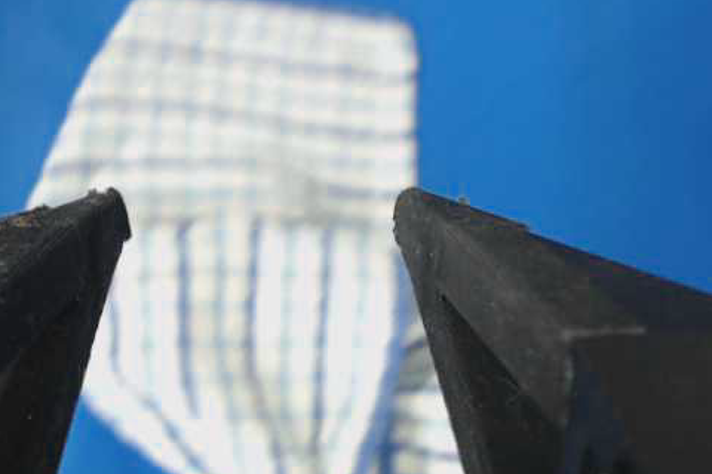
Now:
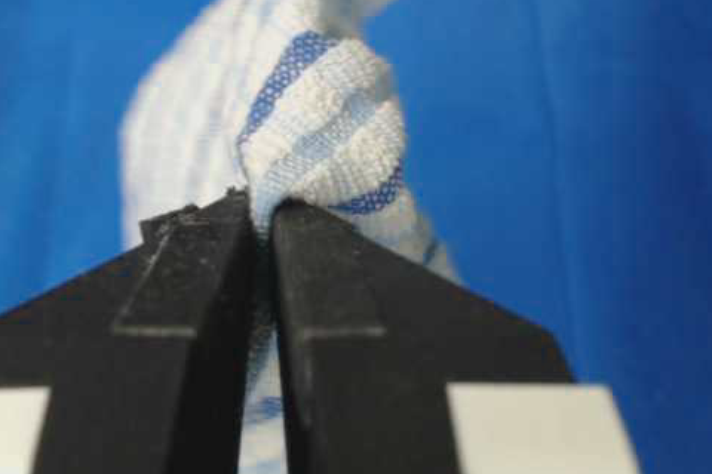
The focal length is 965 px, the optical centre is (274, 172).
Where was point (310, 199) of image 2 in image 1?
moved
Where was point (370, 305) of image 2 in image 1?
on the gripper
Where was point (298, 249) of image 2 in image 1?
on the gripper
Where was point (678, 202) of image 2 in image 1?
out of view
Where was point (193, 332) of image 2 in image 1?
on the gripper
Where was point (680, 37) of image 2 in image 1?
out of view
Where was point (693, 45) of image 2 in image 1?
out of view
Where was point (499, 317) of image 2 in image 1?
on the gripper
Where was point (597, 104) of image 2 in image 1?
out of view
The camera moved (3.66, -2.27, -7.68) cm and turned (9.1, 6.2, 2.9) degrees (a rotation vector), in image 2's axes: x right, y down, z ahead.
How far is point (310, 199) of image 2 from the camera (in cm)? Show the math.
In image 1: it moved, so can't triangulate
Depth by eye ≈ 13.4 cm
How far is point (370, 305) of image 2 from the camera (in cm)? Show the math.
In image 1: it moves with the camera, so can't triangulate
Depth by eye ≈ 9.6 cm
